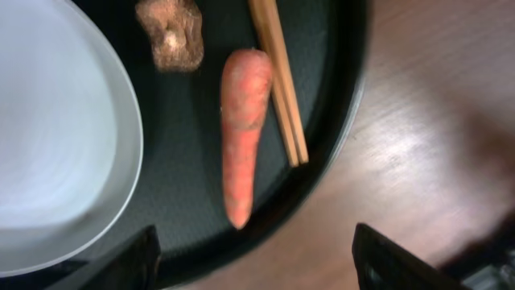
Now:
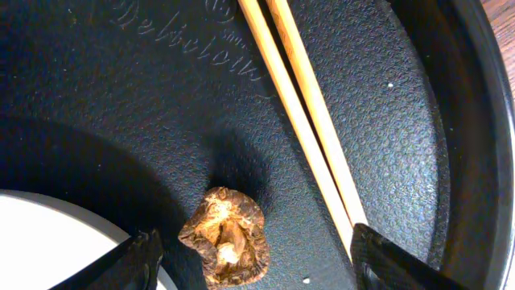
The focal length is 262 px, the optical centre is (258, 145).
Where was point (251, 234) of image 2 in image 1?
[190, 33]
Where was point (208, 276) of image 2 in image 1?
[156, 49]
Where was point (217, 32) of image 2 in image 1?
out of view
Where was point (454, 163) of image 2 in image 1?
[336, 11]
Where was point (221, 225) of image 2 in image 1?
[169, 20]
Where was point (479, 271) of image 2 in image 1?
[346, 87]
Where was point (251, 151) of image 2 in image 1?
out of view
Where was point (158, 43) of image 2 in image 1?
out of view
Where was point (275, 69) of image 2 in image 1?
out of view
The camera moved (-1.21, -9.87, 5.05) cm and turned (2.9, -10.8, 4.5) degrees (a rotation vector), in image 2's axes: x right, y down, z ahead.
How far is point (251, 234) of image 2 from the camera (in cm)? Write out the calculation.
In image 1: (190, 33)
Lens distortion: small
Without the rotation = (190, 33) rotated by (-2.9, 10.8, -4.5) degrees = (234, 55)
Parallax in y = 55 - 234 = -179 px
Pixels from centre = 55 - 145 = -90 px
Depth = (focal length * move down - pixels from centre * move ahead) / parallax = (262 * (-9.87) - (-90) * 5.05) / (-179) = (-2585.94 - (-454.5)) / (-179) = -2131.44 / (-179) = 11.9 cm
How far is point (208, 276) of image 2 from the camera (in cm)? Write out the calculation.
In image 1: (156, 49)
Lens distortion: small
Without the rotation = (156, 49) rotated by (-2.9, 10.8, -4.5) degrees = (205, 74)
Parallax in y = 74 - 276 = -202 px
Pixels from centre = 74 - 145 = -71 px
Depth = (focal length * move down - pixels from centre * move ahead) / parallax = (262 * (-9.87) - (-71) * 5.05) / (-202) = (-2585.94 - (-358.55)) / (-202) = -2227.39 / (-202) = 11.0 cm
